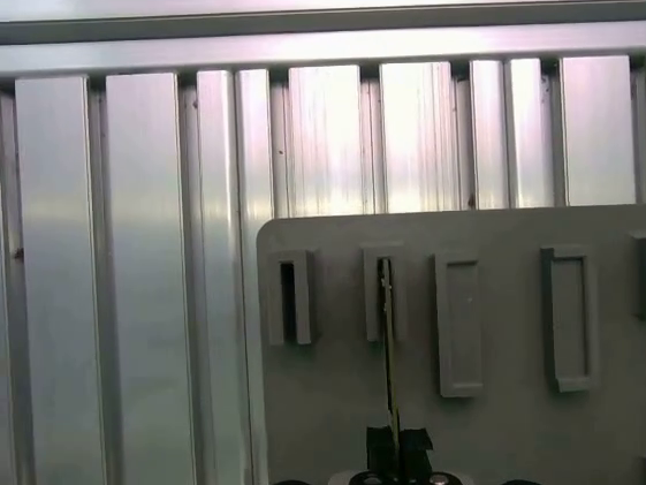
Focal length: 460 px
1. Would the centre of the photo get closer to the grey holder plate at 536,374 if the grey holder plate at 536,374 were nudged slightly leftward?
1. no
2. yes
2
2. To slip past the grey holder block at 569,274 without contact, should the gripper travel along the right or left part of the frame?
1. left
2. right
1
